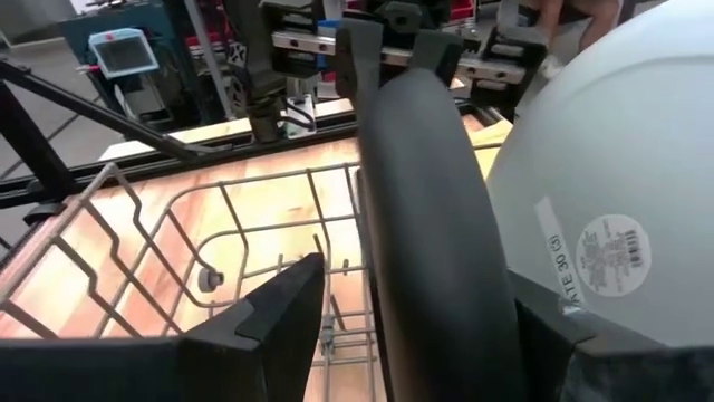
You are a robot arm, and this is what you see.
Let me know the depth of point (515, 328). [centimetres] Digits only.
6.5

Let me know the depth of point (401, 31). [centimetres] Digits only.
23.1

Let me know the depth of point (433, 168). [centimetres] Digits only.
6.9

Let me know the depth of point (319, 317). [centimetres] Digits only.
9.7

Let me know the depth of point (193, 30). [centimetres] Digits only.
198.4

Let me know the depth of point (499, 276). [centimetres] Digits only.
6.5

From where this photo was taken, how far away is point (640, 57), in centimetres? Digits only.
15.2

